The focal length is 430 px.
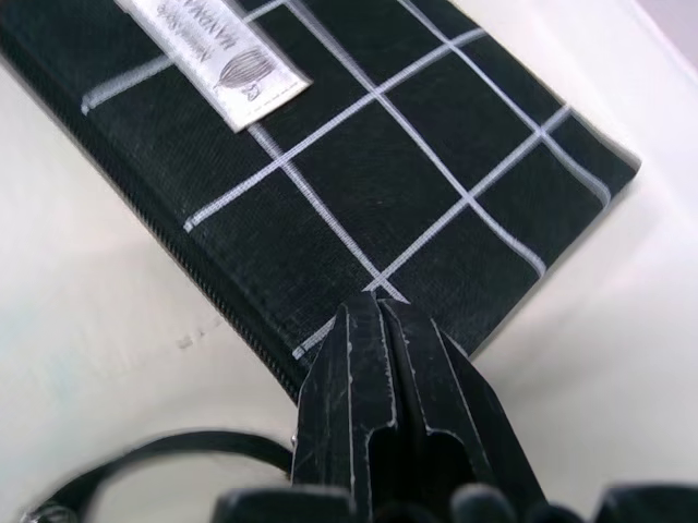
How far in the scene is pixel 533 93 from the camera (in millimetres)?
152

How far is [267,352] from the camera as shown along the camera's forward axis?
0.103 meters

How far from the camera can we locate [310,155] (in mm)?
119

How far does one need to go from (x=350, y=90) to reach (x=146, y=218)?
0.069 metres

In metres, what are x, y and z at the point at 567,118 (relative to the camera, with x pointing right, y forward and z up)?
(0.080, 0.152, 0.051)

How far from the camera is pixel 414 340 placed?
72 millimetres

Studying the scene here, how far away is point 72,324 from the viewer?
11.2cm

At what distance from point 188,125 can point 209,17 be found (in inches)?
1.55

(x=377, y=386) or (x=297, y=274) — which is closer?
(x=377, y=386)

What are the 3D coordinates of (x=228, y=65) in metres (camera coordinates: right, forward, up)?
(-0.033, 0.123, 0.056)

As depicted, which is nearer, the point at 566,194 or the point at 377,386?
the point at 377,386

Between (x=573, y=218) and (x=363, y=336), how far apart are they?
9.9 centimetres

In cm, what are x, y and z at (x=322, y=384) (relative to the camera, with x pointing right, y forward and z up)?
(-0.3, 6.7, -1.9)

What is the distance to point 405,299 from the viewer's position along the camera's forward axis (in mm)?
113

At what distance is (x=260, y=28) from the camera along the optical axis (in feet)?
0.426

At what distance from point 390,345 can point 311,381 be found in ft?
0.048

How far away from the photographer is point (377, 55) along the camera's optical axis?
0.136 m

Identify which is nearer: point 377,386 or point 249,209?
point 377,386

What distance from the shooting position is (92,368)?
0.109m

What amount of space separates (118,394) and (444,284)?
0.089m

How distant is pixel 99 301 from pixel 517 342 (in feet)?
0.413
